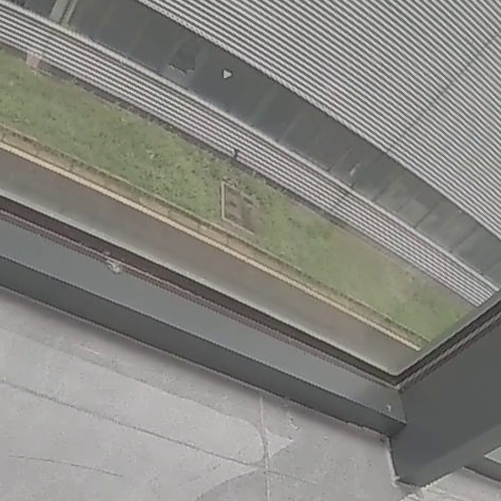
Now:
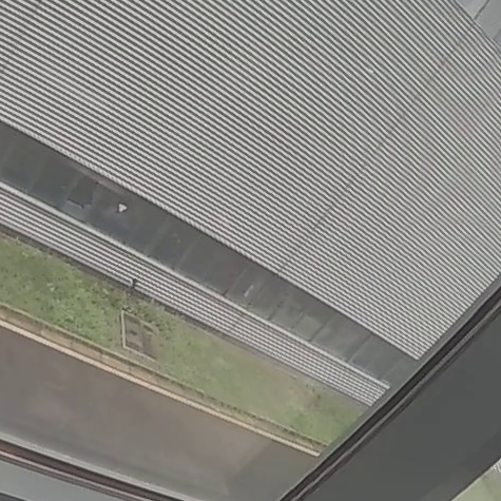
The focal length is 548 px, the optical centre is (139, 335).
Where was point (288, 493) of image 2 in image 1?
[429, 352]
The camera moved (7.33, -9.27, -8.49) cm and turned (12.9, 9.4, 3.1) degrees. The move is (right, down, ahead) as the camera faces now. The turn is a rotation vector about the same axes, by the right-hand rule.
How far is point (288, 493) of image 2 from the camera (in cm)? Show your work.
Match in image 1: (429, 352)
Lens distortion: too large to triangulate
Depth ≈ 87.6 cm
